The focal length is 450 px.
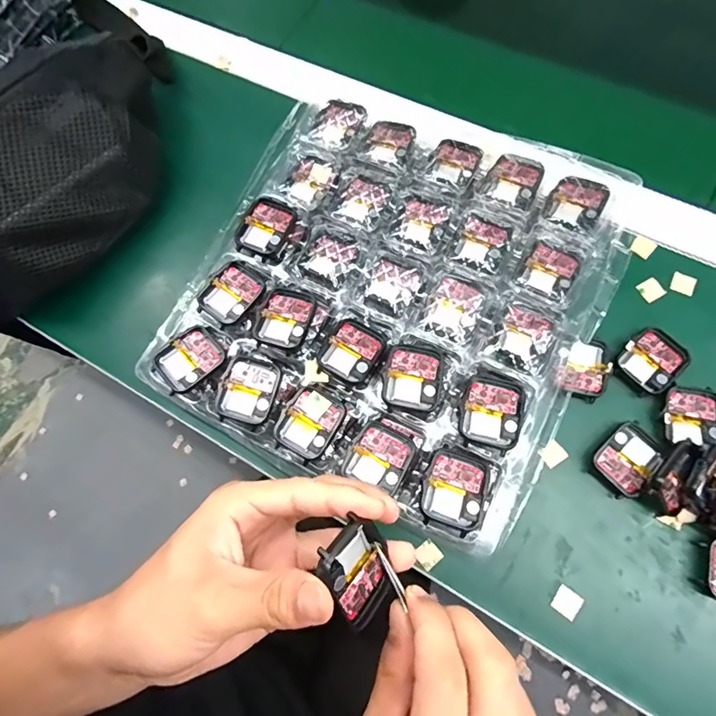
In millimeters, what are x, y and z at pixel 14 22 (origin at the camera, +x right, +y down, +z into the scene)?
(-320, -312, 417)

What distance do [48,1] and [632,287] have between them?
591mm

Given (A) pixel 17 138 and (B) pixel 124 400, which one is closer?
(A) pixel 17 138

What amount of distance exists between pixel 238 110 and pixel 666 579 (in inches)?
20.42

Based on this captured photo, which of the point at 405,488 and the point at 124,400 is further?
the point at 124,400

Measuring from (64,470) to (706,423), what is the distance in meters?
1.235

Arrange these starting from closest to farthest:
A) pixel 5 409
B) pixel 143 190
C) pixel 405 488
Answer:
pixel 405 488, pixel 143 190, pixel 5 409

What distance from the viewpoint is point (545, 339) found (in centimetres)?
30.1

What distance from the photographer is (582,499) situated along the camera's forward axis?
302 millimetres

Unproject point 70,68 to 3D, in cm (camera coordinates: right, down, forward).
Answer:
(-21.9, -22.0, 34.1)

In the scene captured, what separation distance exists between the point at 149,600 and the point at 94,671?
0.048 meters

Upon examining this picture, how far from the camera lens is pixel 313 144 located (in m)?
0.360

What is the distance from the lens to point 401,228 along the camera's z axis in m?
0.338

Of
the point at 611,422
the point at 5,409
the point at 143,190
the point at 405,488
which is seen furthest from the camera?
the point at 5,409

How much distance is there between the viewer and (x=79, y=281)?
14.78 inches

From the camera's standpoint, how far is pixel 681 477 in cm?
28.4

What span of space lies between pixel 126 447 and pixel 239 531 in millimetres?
1021

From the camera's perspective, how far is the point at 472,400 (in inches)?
11.20

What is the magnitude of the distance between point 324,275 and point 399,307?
0.061 m

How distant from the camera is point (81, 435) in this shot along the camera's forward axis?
1.092m

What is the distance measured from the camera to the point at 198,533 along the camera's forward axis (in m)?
0.220

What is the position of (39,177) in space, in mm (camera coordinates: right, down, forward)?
(-232, -132, 326)

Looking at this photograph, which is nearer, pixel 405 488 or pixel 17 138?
pixel 405 488
